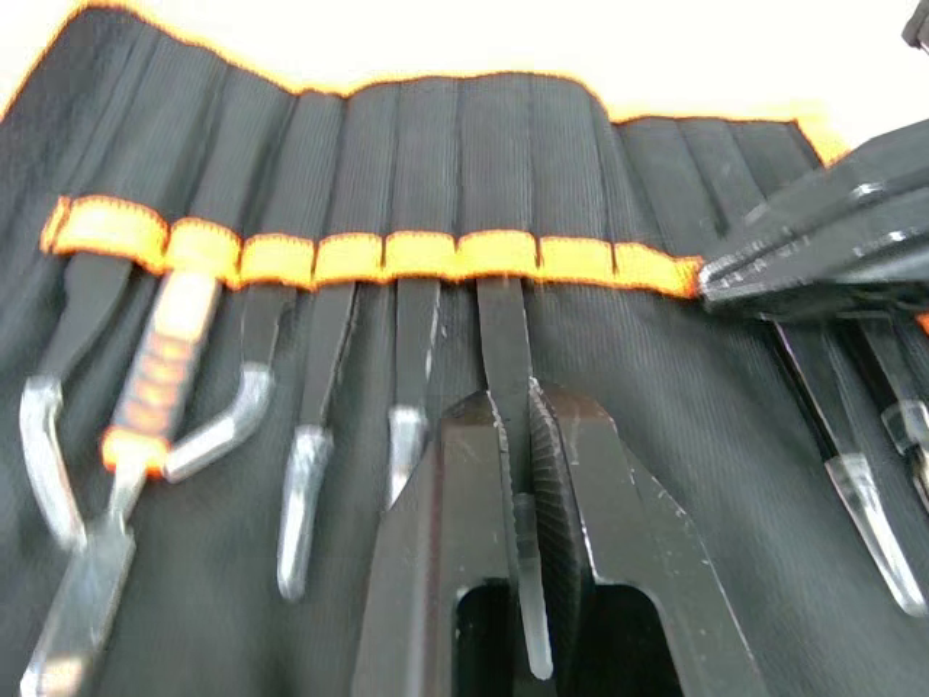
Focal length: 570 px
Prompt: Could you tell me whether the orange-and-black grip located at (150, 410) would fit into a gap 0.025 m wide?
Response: Yep.

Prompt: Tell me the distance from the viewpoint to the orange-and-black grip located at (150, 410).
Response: 0.097 m.

